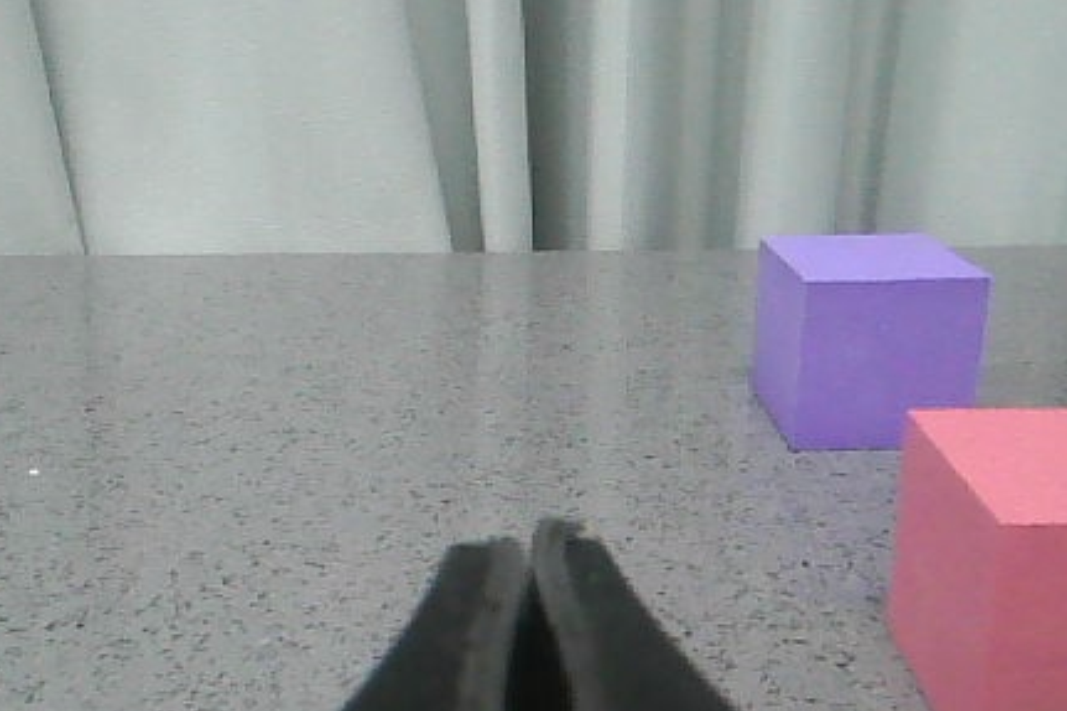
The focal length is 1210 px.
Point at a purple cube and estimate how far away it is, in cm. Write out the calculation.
Position in the image: (870, 320)
Edges: (755, 343), (980, 339)
Apparent size = sqrt((980 - 755)^2 + (343 - 339)^2) = 225 px
Real size ≈ 7.9 cm
Depth = focal length * real size / apparent size = 1210 * 7.9 / 225 = 42.5 cm
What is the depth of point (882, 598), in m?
0.320
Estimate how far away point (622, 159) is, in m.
0.661
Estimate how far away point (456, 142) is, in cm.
66.6
